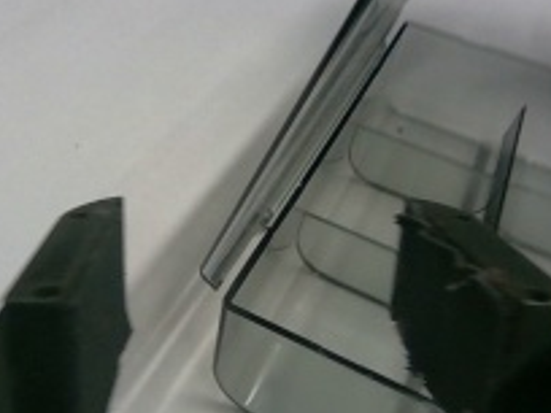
Could you estimate how far point <322, 244> is from the camera (cm)? A rough figure will do. Tell me briefly. Answer: Estimated at 20 cm.
Point <422, 52> and point <522, 400>: distance (cm)? A rough figure will do. Tell me briefly. Answer: Just about 22 cm.
Quick one: depth of point <433, 252> (cm)? A rough figure will do. Tell me briefly. Answer: 9 cm from the camera.
What's the depth of point <522, 400> in this frame (cm)? A rough figure will do. Tell me briefly. Answer: 8 cm, roughly.
How far away does point <422, 52> sit from the point where this was shot (cm)? A rough figure will do. Answer in a sentence. Answer: Point <422, 52> sits about 27 cm away.
